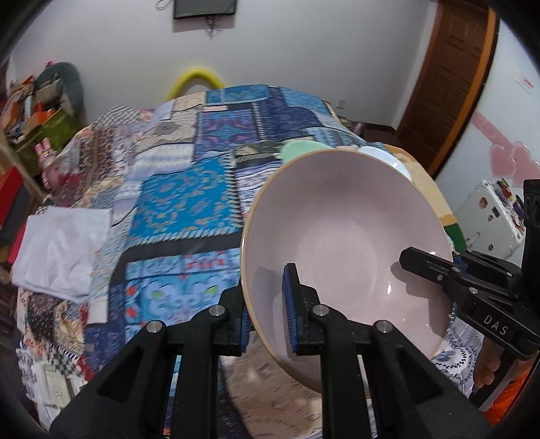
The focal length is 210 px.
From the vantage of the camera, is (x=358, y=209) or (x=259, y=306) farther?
(x=358, y=209)

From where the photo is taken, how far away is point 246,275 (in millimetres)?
91

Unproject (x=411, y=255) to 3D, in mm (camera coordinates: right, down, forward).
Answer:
(109, 29, 132)

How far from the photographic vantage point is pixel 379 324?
64mm

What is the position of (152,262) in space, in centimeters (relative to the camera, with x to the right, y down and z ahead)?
(-17.2, 6.4, 26.3)

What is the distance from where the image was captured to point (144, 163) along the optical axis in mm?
477

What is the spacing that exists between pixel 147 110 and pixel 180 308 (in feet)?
2.99

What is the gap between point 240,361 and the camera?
197 millimetres

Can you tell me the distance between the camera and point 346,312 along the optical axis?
13.5 cm

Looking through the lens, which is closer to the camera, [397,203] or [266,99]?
[397,203]

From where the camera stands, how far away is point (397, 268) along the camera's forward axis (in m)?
0.15

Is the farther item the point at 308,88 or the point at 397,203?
the point at 308,88

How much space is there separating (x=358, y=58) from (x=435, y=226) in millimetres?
1928

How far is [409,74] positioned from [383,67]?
17.59 inches

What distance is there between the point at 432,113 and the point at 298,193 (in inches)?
90.15

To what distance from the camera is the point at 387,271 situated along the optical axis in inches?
5.87

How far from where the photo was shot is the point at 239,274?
0.27 meters

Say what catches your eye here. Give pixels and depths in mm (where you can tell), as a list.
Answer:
- large pink plate (347, 236): 157 mm
- patchwork blue cloth (189, 202): 340 mm
- small white fridge (489, 216)
- white folded cloth (57, 250)
- white bowl (387, 156): 447 mm
- green bowl (299, 148): 392 mm
